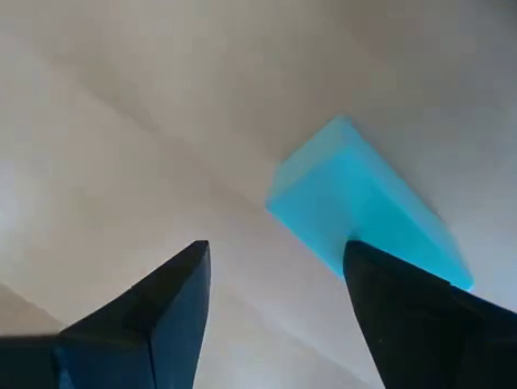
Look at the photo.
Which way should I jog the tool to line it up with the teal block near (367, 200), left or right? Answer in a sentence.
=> Horizontally, the teal block near (367, 200) is offset from the gripper to the right.
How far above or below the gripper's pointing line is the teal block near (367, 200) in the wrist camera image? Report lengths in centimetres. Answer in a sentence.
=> From the hand camera's perspective, the teal block near (367, 200) is offset from the gripper centerline by 1.9 cm up.
